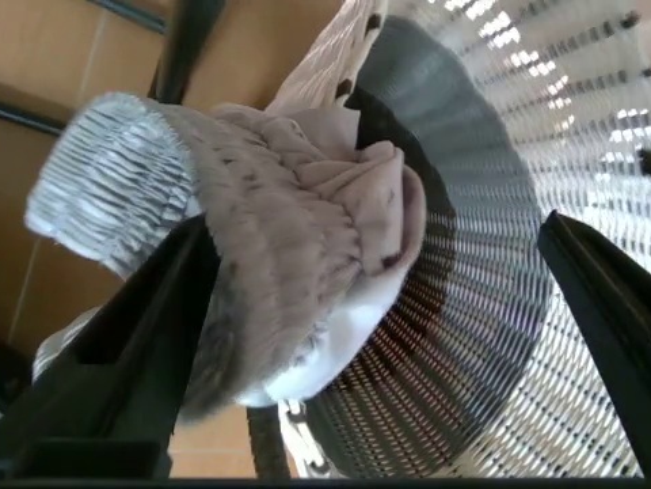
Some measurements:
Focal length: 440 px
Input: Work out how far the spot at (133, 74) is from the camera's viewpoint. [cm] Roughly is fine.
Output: 53
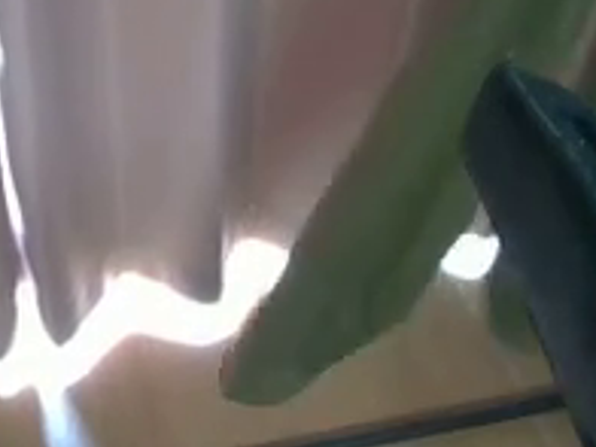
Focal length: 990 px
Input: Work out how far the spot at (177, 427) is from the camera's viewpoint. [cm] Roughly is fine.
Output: 110
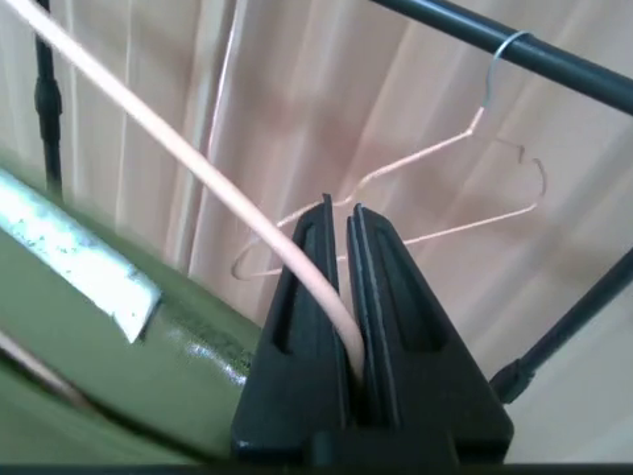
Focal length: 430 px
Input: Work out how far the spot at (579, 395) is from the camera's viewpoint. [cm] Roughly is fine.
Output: 87
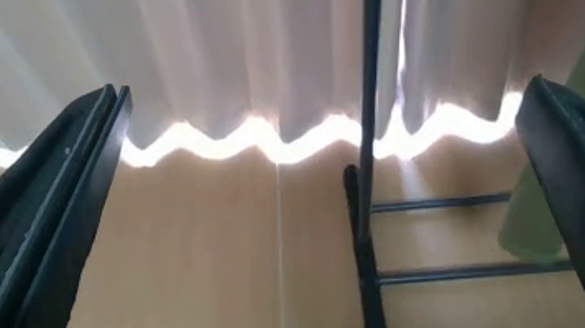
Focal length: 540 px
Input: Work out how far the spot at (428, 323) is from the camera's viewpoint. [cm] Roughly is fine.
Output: 97
